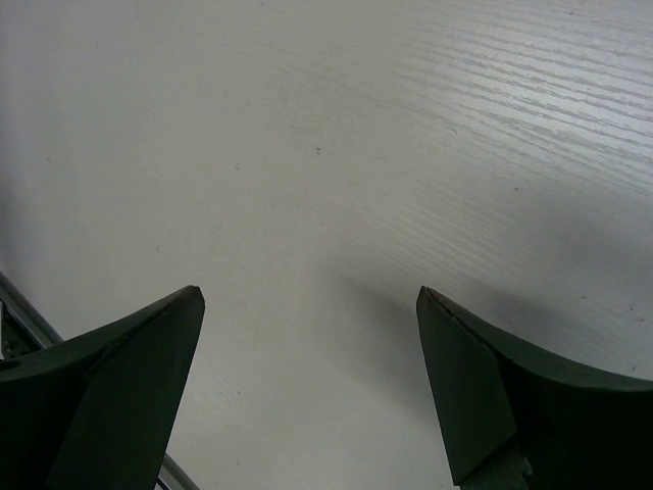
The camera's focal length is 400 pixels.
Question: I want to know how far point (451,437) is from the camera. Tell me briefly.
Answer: Looking through the camera, point (451,437) is about 11.1 centimetres away.

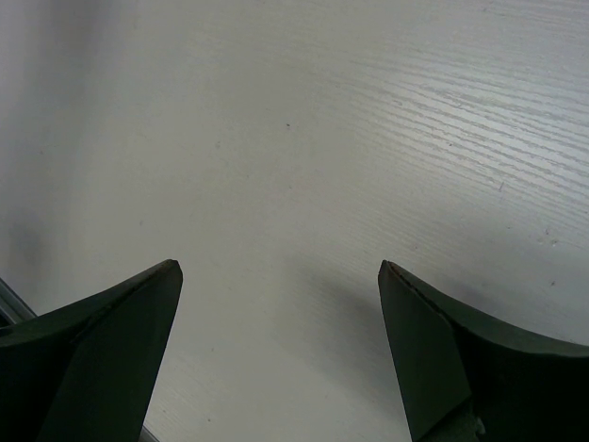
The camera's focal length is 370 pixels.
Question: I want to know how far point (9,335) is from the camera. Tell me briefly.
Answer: Looking through the camera, point (9,335) is about 7.2 centimetres away.

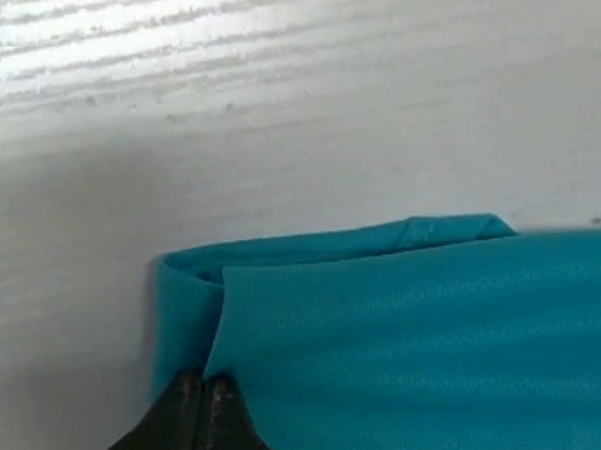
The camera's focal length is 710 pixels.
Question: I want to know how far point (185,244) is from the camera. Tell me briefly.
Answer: Looking through the camera, point (185,244) is about 15.9 centimetres away.

